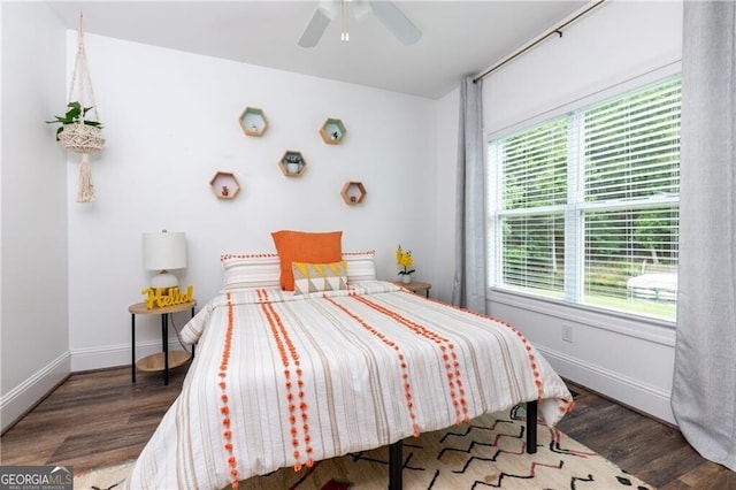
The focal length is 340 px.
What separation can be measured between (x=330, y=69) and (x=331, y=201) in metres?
1.21

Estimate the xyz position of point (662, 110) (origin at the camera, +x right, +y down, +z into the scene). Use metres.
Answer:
(1.71, -0.78, 1.99)

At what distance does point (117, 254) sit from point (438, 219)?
9.94 ft

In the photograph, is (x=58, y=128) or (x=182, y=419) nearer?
(x=182, y=419)

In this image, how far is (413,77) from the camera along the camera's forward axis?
131 inches

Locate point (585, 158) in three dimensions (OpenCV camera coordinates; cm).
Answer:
(154, -61, 243)

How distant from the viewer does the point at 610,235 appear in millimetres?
2275

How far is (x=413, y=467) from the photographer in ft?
5.08

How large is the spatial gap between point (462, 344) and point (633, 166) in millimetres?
1674

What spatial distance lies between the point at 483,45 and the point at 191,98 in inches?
96.9

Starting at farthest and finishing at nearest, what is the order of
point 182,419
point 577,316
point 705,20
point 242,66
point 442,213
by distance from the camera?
point 442,213
point 242,66
point 577,316
point 705,20
point 182,419

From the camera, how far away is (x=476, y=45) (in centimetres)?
279

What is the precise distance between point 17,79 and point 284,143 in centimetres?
175

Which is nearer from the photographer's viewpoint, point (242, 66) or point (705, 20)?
point (705, 20)

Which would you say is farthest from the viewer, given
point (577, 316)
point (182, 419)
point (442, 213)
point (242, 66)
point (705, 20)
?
point (442, 213)

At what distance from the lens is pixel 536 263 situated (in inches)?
112

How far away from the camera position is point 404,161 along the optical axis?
3.75 meters

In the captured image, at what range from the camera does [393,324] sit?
67.0 inches

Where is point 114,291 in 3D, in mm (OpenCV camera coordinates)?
(-1998, 367, 2713)

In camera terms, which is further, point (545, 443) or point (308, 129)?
point (308, 129)

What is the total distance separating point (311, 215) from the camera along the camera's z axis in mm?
3314

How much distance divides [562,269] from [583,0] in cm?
182

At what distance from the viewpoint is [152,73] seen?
279cm
